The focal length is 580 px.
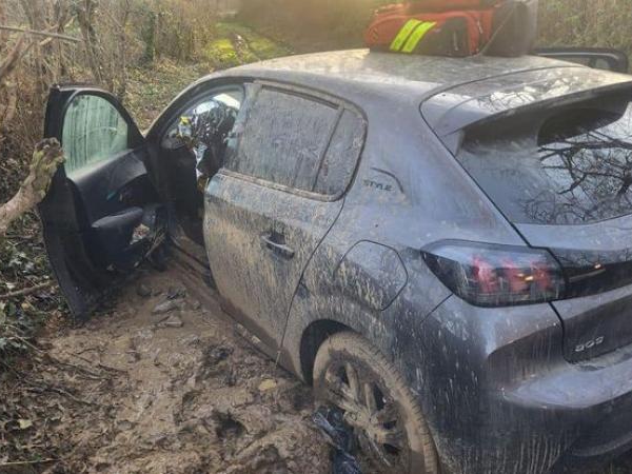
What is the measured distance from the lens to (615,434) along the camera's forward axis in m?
1.96

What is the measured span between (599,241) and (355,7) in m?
10.4

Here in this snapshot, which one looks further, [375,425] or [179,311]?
[179,311]

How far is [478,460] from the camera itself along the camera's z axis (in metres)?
1.97

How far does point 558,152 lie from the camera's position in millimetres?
2186

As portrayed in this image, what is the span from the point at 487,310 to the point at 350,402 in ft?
2.86

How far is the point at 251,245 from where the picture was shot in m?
2.88

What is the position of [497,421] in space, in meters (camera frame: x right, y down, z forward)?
(0.59, 0.60, 1.89)

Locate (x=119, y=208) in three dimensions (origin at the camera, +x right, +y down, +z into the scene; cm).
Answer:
(-127, -19, 376)

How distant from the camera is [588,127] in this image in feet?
7.64

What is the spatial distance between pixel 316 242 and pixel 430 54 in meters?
1.26

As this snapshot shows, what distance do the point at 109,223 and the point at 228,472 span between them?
177 centimetres

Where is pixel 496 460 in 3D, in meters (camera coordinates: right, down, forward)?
(0.60, 0.74, 1.94)

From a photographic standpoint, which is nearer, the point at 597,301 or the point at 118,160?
the point at 597,301

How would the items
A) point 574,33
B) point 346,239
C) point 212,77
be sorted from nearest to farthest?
1. point 346,239
2. point 212,77
3. point 574,33

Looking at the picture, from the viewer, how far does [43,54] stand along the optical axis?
540cm

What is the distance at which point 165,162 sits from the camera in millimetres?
4085

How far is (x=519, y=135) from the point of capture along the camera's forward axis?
85.9 inches

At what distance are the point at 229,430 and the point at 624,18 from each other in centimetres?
618

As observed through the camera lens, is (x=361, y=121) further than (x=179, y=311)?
No

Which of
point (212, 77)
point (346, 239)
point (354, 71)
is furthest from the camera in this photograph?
point (212, 77)

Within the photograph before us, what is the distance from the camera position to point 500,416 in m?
1.88

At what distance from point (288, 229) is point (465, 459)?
119 centimetres
